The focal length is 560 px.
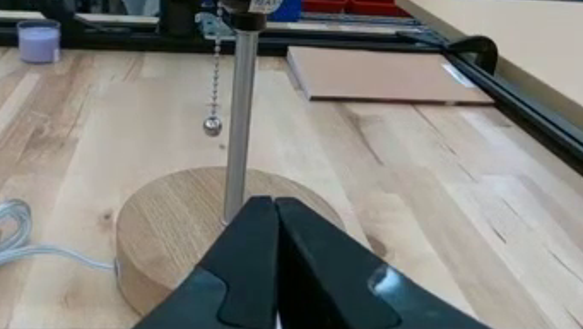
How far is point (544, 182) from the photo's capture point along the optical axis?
503mm

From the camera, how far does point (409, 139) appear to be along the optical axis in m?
0.55

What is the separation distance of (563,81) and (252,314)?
29.31 inches

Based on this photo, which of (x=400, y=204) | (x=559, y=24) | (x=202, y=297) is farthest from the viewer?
(x=559, y=24)

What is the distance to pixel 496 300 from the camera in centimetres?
35.9

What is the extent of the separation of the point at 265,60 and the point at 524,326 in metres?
0.47

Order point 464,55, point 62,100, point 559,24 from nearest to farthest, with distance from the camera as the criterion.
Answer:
point 62,100, point 464,55, point 559,24

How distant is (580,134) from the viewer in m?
0.64

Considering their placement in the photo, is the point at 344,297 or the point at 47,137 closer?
the point at 344,297

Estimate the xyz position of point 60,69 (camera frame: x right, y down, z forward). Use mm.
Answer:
(-275, -112, 621)

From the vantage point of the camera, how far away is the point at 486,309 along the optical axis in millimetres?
352

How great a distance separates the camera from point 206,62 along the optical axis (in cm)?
68.9

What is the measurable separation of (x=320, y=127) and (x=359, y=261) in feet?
1.56

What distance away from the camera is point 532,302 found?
0.36 meters

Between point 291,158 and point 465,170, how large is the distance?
0.15m

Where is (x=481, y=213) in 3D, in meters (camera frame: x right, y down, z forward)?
(0.143, 0.036, 0.446)

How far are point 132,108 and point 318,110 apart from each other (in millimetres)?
196

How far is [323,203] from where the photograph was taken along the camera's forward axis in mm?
385

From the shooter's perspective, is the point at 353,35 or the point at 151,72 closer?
the point at 151,72

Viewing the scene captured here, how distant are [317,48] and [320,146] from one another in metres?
0.27

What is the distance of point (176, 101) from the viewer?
1.876 feet

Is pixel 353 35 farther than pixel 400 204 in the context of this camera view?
Yes

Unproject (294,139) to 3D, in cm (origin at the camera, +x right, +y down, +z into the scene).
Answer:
(0.2, -2.4, 52.3)
